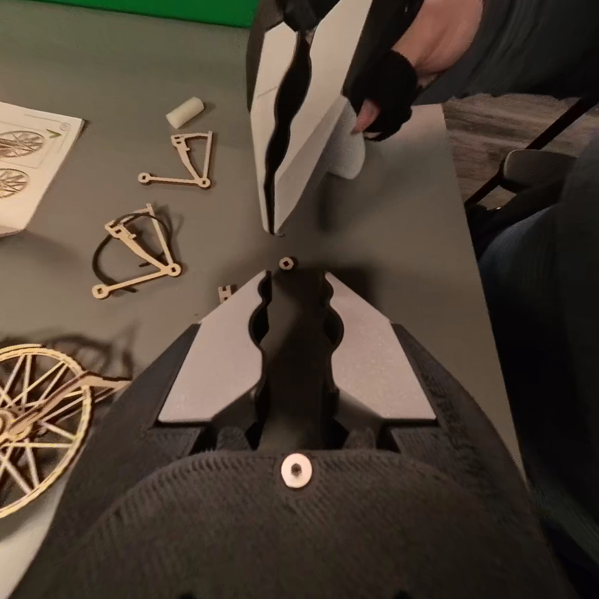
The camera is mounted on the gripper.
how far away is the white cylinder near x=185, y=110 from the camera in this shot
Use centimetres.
around 18.0 cm
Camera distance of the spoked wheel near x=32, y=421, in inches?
around 4.0 in
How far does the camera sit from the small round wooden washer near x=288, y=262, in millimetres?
around 162 mm
